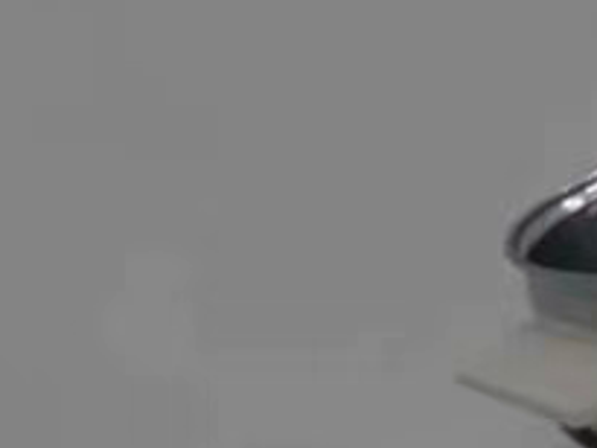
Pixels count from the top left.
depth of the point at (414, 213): 26 inches
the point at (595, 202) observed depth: 19 inches
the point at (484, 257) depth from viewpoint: 27 inches
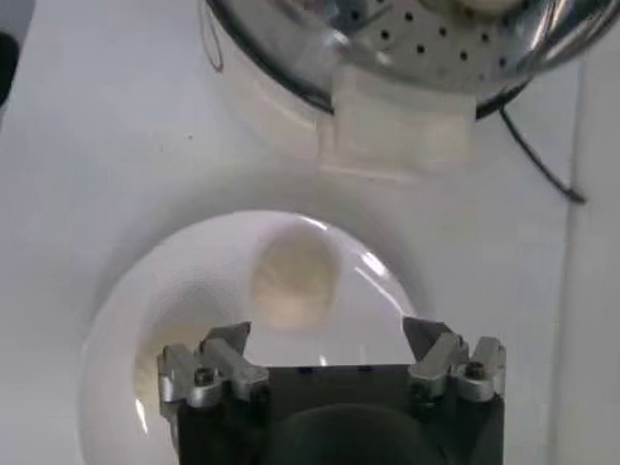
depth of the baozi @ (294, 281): 16 inches
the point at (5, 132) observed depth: 15 inches
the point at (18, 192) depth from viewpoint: 15 inches
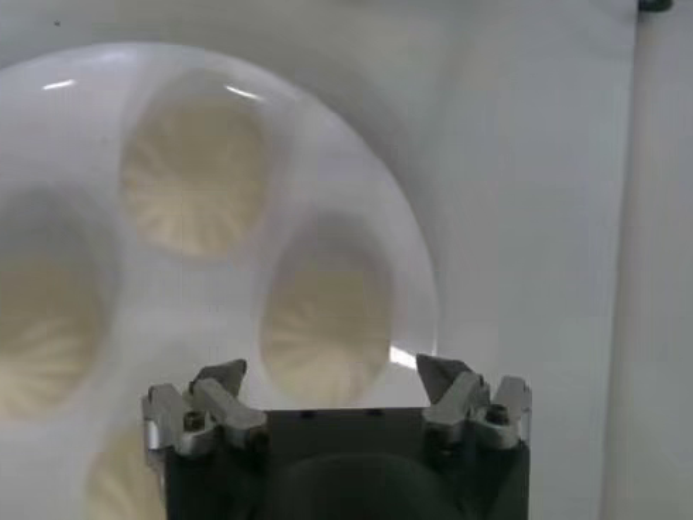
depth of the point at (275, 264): 11 inches
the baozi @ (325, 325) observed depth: 11 inches
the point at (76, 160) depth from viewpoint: 10 inches
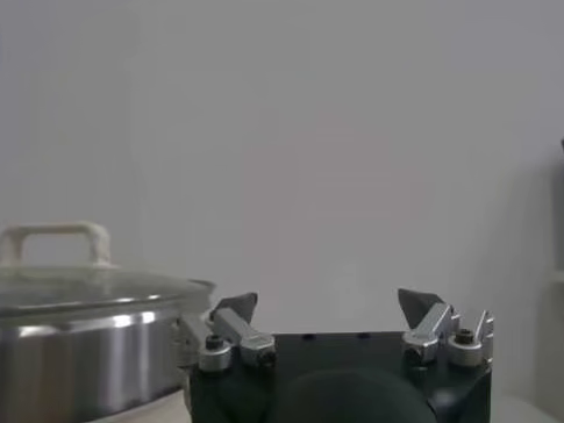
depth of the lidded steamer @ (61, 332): 10 inches
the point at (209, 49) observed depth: 28 inches
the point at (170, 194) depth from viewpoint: 27 inches
